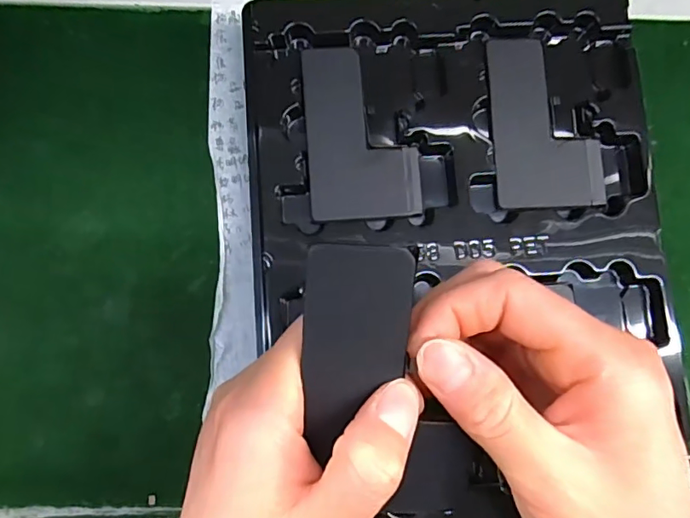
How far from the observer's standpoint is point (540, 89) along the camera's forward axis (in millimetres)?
287

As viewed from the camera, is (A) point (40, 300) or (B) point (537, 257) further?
(A) point (40, 300)

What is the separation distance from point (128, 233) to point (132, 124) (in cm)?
6.6

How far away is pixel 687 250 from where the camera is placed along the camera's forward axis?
0.317 m

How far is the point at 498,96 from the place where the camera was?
0.285m

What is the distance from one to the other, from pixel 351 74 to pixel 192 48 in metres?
0.107

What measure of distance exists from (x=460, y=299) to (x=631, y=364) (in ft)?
0.169

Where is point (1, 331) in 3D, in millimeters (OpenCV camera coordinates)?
(-194, 41, 294)

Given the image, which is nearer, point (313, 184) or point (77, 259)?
point (313, 184)

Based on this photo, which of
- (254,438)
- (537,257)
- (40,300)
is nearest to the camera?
(254,438)

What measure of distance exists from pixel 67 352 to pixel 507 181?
0.858 ft

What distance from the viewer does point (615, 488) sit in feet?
0.492

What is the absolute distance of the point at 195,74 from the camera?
12.55 inches

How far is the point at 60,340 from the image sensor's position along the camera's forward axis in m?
0.295

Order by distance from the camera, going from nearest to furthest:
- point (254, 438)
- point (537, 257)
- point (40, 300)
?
point (254, 438) < point (537, 257) < point (40, 300)

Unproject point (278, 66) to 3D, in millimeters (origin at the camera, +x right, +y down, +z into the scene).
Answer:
(-36, -103, 281)

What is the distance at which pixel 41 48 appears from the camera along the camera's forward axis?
319mm

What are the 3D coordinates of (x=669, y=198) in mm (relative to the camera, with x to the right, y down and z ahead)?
(201, -38, 323)

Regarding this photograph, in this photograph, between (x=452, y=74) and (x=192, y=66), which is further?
(x=192, y=66)

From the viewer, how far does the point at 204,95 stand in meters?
0.318

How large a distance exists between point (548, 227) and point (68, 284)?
269mm

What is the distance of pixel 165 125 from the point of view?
0.316m

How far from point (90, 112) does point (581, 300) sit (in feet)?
0.997
